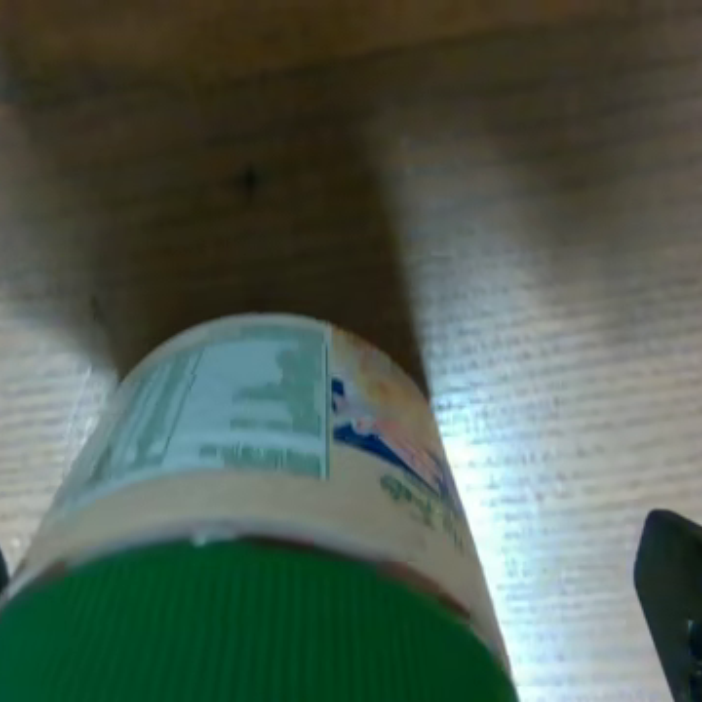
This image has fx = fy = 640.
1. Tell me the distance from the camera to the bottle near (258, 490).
~7.1cm
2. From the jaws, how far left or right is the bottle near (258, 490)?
0.5cm to the left
